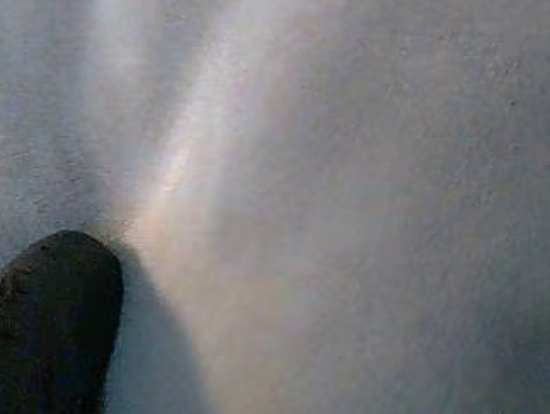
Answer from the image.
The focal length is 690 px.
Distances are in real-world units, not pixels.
Going straight from the spot at pixel (263, 75) to the spot at pixel (365, 333) covers 4 centimeters.
Measured in 3D, the distance from the spot at pixel (372, 396) to the spot at pixel (123, 375) is 3 centimeters.
The spot at pixel (387, 60) sits 8 centimeters from the camera.
The spot at pixel (263, 75) is at a depth of 9 centimeters.
Measured from the camera, the spot at pixel (372, 396) is 9 centimeters away.
The camera's distance to the spot at pixel (547, 91) comes out to 9 centimeters.
